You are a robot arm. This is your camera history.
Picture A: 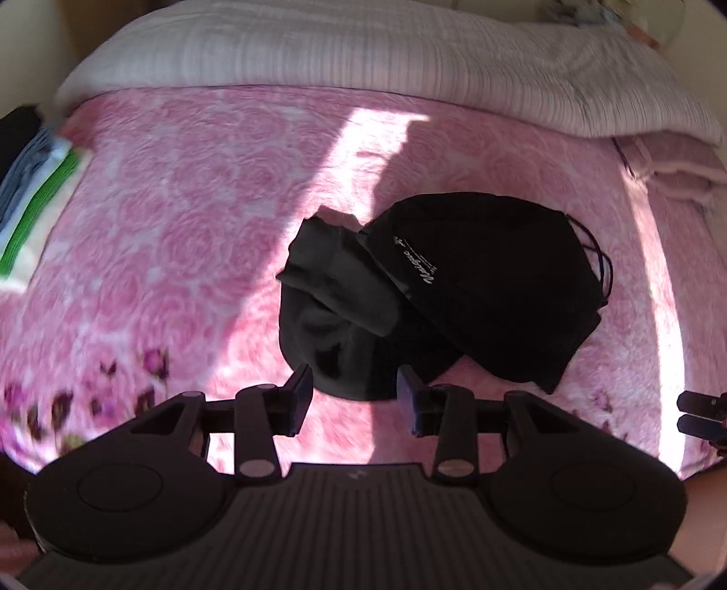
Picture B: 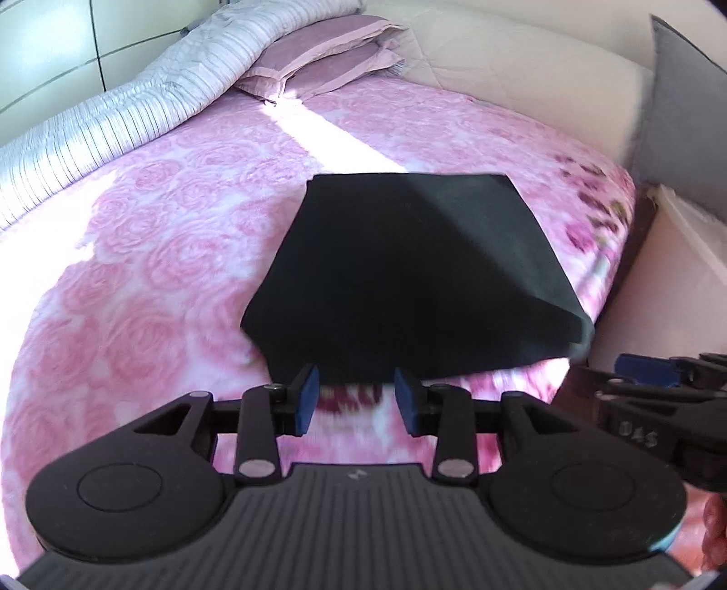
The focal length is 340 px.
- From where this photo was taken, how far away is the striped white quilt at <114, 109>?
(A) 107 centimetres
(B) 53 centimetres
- (B)
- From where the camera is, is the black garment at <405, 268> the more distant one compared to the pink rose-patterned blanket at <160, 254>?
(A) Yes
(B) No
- (B)
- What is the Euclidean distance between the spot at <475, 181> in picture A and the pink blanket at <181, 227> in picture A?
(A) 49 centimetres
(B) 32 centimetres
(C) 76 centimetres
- (A)
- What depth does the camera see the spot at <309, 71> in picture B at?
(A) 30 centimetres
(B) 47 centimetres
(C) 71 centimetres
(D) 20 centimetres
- (C)
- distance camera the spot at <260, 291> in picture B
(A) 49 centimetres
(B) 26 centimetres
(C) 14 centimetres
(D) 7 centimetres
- (B)
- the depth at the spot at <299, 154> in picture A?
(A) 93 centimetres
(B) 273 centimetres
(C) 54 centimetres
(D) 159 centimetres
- (C)
